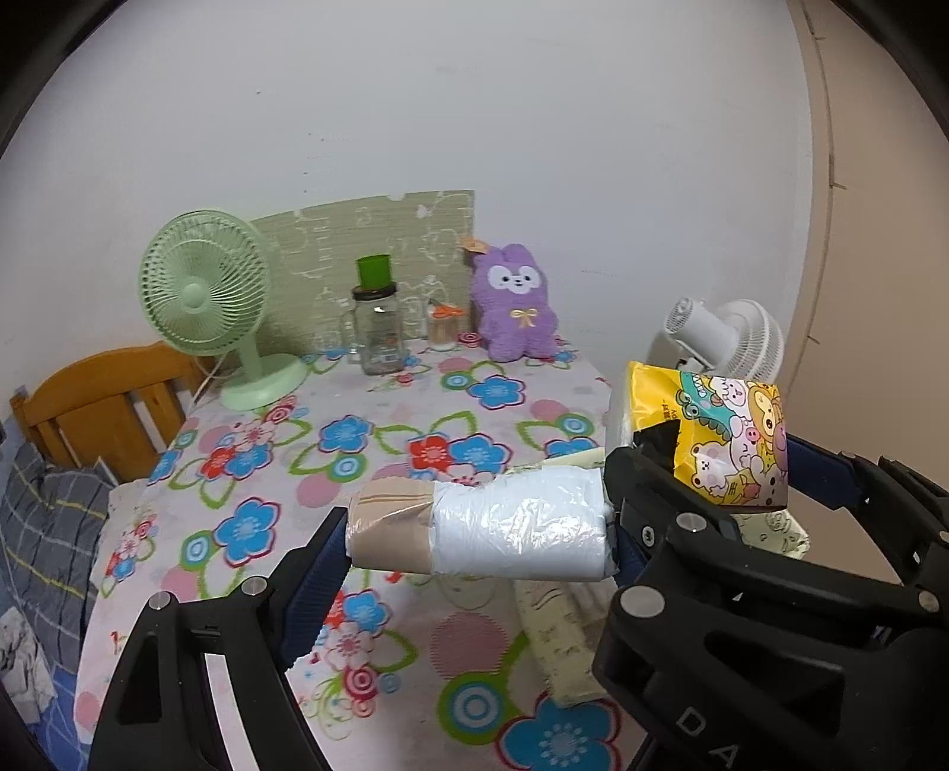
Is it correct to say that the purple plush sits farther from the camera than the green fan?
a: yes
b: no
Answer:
a
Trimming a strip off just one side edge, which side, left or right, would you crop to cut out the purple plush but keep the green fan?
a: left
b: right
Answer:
b
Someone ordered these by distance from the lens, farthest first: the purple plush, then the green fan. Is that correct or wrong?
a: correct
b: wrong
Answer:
a
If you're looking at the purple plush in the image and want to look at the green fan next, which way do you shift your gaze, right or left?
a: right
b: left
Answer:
b
